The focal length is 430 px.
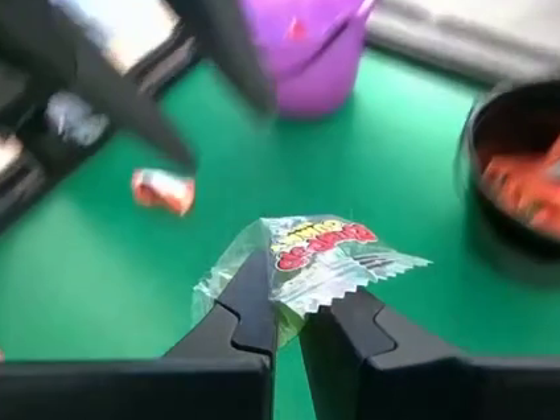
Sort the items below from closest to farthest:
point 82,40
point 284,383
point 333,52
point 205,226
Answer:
point 82,40
point 284,383
point 333,52
point 205,226

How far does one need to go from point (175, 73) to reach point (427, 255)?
40.6cm

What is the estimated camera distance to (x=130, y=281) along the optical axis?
1.400ft

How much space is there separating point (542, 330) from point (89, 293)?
0.407m

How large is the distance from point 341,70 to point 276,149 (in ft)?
0.368

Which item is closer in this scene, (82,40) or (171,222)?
(82,40)

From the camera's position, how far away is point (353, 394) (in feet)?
0.214

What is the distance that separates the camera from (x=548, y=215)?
332 mm

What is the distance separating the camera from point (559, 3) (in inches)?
69.40

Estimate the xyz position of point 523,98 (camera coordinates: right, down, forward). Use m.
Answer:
(0.190, -0.087, 0.342)

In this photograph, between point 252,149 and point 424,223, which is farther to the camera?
point 252,149

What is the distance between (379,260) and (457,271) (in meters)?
0.322

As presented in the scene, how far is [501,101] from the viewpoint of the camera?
1.103ft

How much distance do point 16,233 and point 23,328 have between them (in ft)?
0.412

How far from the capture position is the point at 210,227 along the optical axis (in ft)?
1.465

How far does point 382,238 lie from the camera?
0.409 m

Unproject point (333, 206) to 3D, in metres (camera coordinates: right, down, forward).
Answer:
(0.053, -0.004, 0.437)

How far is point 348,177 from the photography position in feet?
1.486

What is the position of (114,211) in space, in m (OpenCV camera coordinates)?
(-0.189, 0.002, 0.479)

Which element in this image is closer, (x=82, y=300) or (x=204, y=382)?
(x=204, y=382)

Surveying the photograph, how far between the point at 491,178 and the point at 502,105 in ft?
0.234

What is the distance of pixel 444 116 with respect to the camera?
0.474m

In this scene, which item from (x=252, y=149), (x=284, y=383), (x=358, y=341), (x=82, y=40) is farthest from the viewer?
(x=252, y=149)
